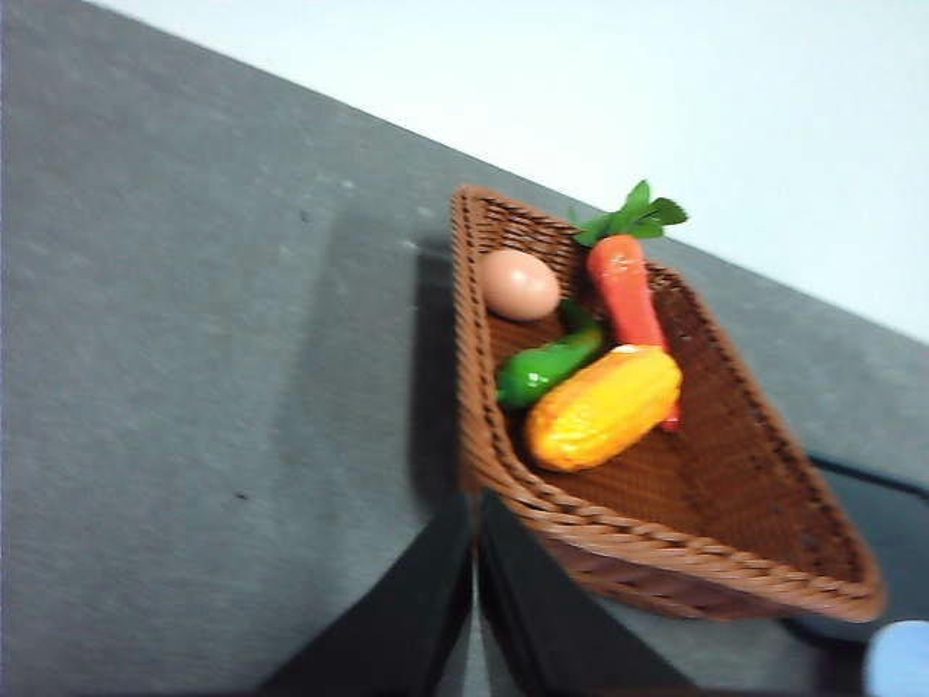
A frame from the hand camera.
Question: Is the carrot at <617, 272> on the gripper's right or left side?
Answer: right

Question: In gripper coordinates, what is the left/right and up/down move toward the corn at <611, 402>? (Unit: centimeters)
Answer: right by 6.6 cm, down by 6.7 cm

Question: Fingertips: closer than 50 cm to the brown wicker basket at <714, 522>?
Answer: yes

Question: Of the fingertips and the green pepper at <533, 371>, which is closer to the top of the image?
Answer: the green pepper at <533, 371>

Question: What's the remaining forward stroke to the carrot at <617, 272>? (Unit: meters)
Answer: roughly 0.336 m

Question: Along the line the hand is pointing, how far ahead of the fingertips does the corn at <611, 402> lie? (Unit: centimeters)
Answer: roughly 18.9 cm

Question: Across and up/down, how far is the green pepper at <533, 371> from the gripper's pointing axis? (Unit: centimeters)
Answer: right by 2.9 cm, down by 5.9 cm

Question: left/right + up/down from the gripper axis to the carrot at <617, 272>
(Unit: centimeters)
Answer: right by 9.6 cm, down by 3.7 cm

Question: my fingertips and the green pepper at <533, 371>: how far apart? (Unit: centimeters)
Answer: roughly 22.2 cm

